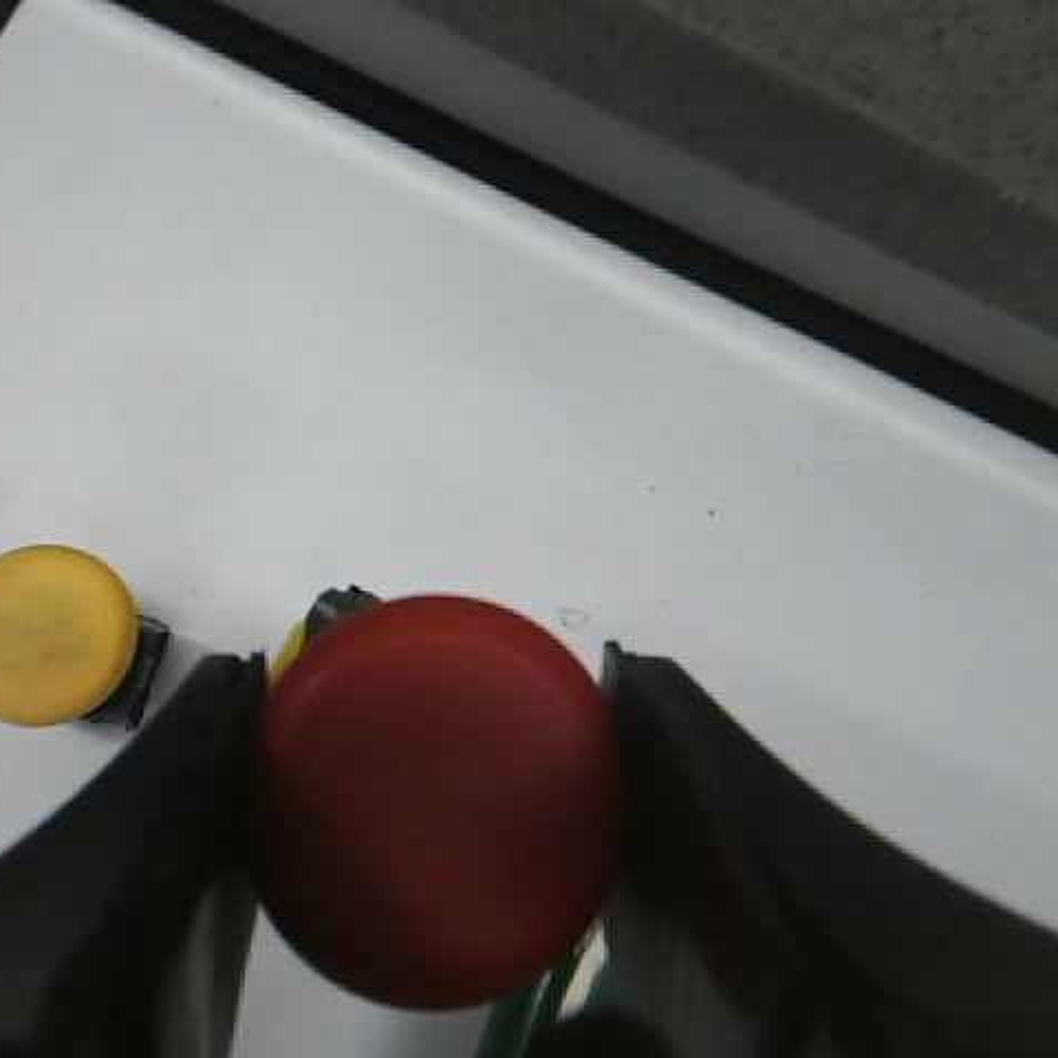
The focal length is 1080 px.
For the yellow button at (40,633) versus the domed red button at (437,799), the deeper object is the yellow button.
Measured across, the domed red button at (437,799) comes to 3.6 cm.
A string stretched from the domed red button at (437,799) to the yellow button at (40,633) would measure 14.4 cm.
